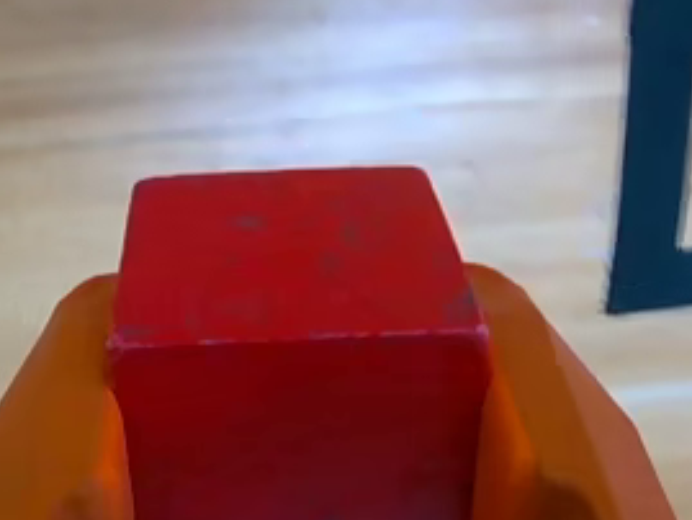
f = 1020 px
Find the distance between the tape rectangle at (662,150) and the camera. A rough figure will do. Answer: approx. 29 cm
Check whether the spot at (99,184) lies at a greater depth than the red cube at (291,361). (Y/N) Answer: Y
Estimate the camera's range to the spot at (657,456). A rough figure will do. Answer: approx. 34 cm
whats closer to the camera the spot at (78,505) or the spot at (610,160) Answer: the spot at (78,505)
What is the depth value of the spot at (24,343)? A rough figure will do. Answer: approx. 29 cm
